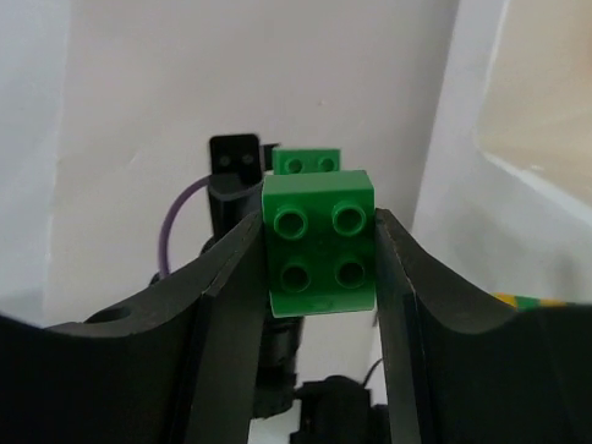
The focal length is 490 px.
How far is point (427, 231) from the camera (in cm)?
65.8
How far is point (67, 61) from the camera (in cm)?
69.1
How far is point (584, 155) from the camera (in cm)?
30.9
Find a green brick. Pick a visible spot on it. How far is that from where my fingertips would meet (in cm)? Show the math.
Where the fingertips would meet: at (322, 221), depth: about 14.9 cm
Green brick: at (319, 215), depth: about 13.5 cm
Forward = object depth - fingertip depth = 13.5 - 14.9 = -1.4 cm
Right of the fingertips: about 0.0 cm
Down from the fingertips: about -0.3 cm
Distance = sqrt(forward^2 + right^2 + down^2) = sqrt((-1.4)^2 + 0.0^2 + (-0.3)^2) = 1.4 cm
